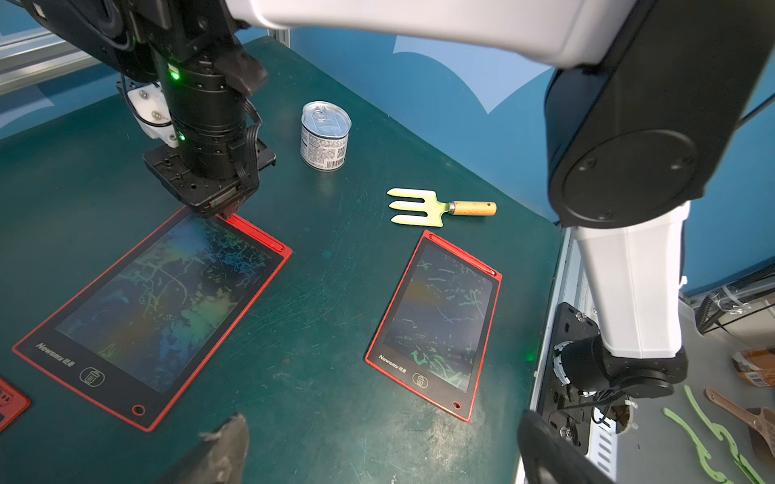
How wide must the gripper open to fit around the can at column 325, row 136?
0.068 m
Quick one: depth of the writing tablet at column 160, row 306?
0.286 m
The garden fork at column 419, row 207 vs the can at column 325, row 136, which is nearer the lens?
the can
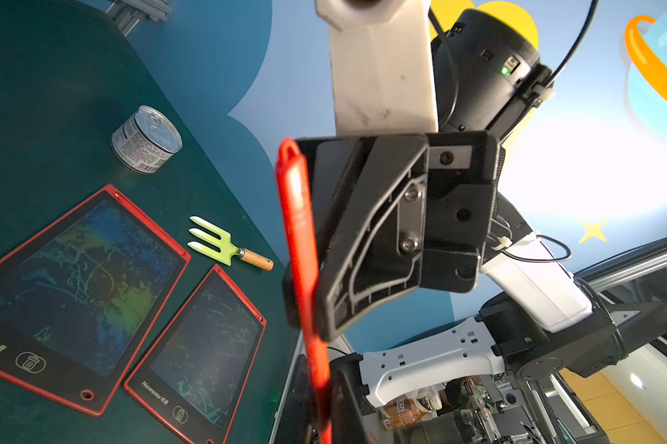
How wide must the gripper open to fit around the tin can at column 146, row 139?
0.089 m
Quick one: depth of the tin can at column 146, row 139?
0.384 m
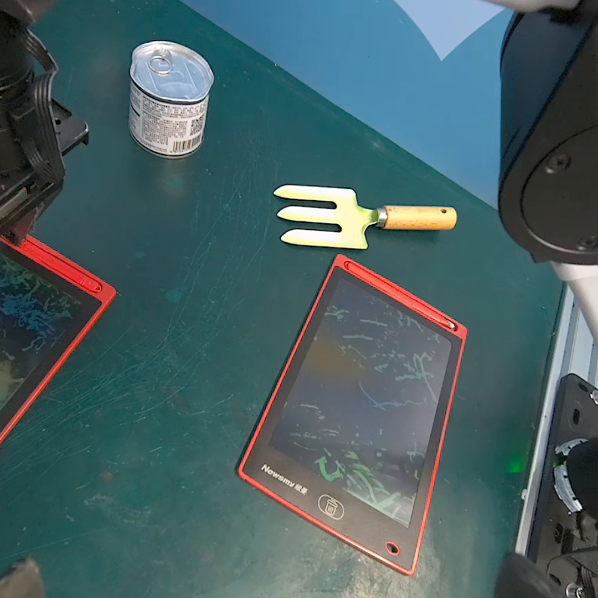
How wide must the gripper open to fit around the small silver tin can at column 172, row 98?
0.067 m
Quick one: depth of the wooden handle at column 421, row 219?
0.467 m
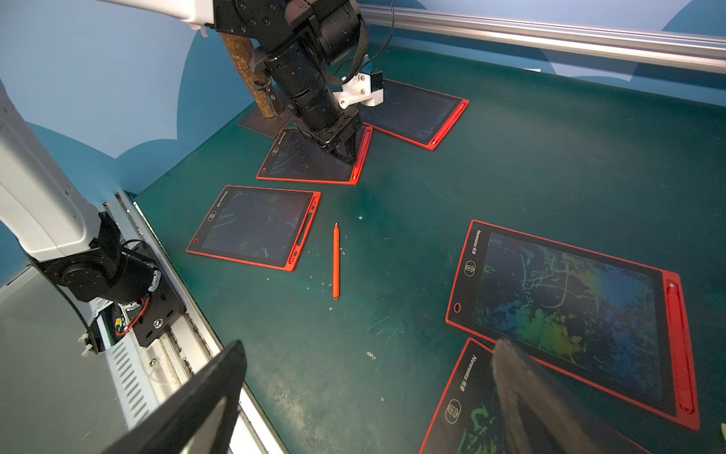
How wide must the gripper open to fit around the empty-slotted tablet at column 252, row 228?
0.148 m
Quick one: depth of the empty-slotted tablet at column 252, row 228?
0.460 m
